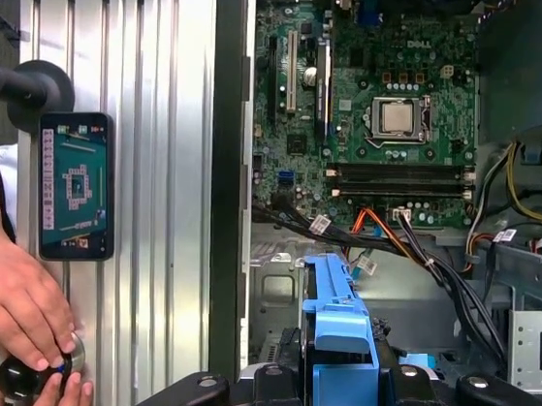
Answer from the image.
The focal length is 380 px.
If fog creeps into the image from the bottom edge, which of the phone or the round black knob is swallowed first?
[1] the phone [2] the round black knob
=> [2] the round black knob
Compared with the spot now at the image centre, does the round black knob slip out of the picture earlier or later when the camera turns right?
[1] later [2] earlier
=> [2] earlier
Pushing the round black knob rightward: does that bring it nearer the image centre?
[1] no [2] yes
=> [2] yes
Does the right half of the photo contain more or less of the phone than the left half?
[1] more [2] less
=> [2] less
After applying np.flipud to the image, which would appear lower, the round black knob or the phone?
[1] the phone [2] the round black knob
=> [1] the phone
